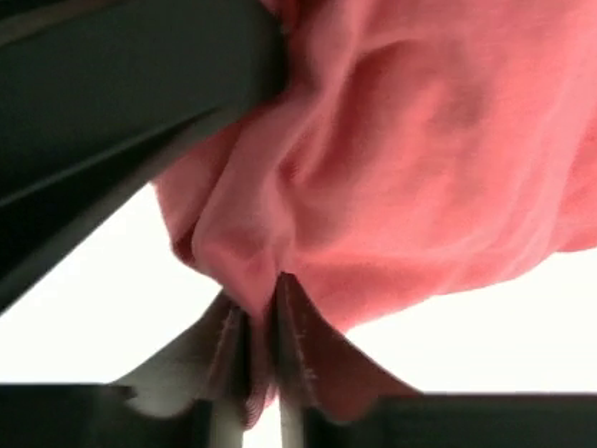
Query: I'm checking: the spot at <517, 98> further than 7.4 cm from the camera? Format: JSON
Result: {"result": true}
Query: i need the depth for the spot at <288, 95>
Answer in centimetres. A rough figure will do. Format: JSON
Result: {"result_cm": 12}
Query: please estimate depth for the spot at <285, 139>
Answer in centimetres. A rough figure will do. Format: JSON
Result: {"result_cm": 13}
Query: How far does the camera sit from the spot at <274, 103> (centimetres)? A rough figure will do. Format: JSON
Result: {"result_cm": 12}
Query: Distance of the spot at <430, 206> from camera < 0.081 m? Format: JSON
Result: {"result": false}
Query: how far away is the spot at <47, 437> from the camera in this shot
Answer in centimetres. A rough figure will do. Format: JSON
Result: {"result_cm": 4}
